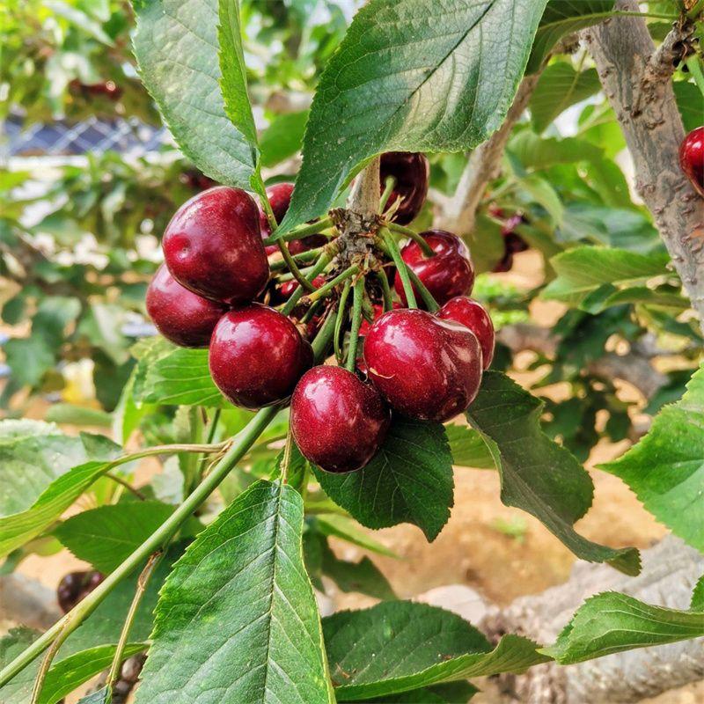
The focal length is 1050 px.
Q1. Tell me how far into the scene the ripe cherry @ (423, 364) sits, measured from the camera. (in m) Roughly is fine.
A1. Maybe 0.23 metres.

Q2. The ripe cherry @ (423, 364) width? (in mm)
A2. I'd estimate 27 millimetres.

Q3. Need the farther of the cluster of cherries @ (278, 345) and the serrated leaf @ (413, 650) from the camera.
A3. The serrated leaf.

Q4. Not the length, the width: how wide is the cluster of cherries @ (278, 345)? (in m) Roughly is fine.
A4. 0.08 metres, roughly.

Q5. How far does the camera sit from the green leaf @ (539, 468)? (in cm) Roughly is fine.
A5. 27 centimetres from the camera.

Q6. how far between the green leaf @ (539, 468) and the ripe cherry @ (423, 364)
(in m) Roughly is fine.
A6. Somewhere around 0.06 metres.

